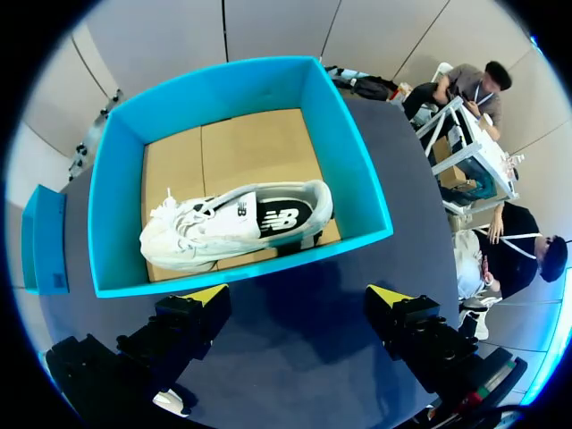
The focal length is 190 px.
Q: Give me the depth of the white sneaker near (233, 224).
A: Approximately 193 millimeters
Q: camera-to-surface at (390, 106) minus camera-to-surface at (148, 181)?
A: Approximately 142 millimeters
Q: Can you estimate how far the white sneaker near (233, 224) is from the surface at (260, 79)?
A: Approximately 248 millimeters
Q: Can you see whether the surface at (177, 231) or the surface at (212, 111) is farther from the camera?
A: The surface at (212, 111)
Q: From the camera, how far is the surface at (260, 79)?
A: Approximately 250 millimeters
Q: What's the camera's distance to the surface at (396, 96)?
A: Approximately 1413 millimeters
Q: What's the camera's distance to the surface at (169, 255)?
A: Approximately 203 millimeters
Q: Taking depth into account, what's the distance between the surface at (212, 111) and the surface at (177, 231)?
A: Approximately 237 millimeters
